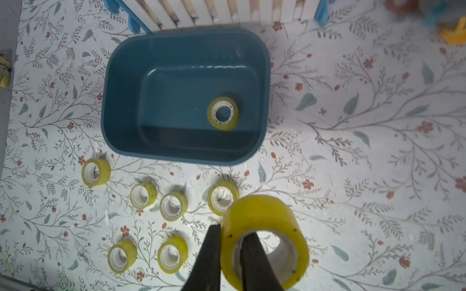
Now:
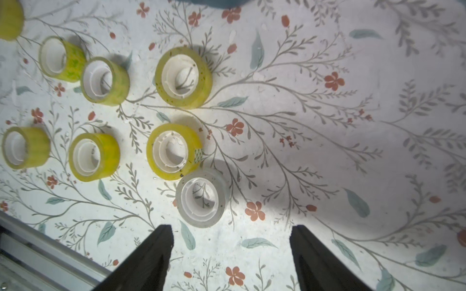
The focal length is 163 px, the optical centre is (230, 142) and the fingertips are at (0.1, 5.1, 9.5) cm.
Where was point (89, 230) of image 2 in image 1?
out of view
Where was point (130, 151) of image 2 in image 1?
[194, 244]
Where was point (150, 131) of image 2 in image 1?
[205, 229]
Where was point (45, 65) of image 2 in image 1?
[134, 201]
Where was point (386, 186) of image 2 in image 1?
[352, 240]
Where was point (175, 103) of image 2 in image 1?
[221, 214]
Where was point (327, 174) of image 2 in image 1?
[318, 239]
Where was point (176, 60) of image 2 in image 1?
[217, 189]
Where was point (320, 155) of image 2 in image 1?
[311, 227]
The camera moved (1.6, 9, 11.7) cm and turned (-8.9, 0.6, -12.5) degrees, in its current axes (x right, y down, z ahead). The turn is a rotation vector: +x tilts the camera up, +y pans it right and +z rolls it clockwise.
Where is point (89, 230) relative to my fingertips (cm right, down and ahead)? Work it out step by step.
Same point in image 1: out of view, so can't triangulate
Estimated depth ≈ 19.0 cm
Right of the camera ≈ -16.4 cm
Down from the camera ≈ 9.6 cm
From the fingertips = (right, down, depth) - fingertips = (-16.4, 9.6, 19.0) - (0.1, 5.1, 9.5) = (-16.5, 4.5, 9.5) cm
Between the fingers? no
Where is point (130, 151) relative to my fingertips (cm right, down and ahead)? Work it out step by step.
Same point in image 1: (194, 244)
Lens distortion: small, but non-square pixels can throw off triangulation
Estimated depth ≈ 17.5 cm
Right of the camera = (x - centre x) × depth / focal length = (130 - 230) × 17.5 / 163 = -10.7 cm
Down from the camera = (y - centre y) × depth / focal length = (151 - 142) × 17.5 / 163 = 1.0 cm
From the fingertips = (right, down, depth) - fingertips = (-10.7, 1.0, 17.5) - (0.1, 5.1, 9.5) = (-10.8, -4.1, 8.0) cm
Between the fingers? no
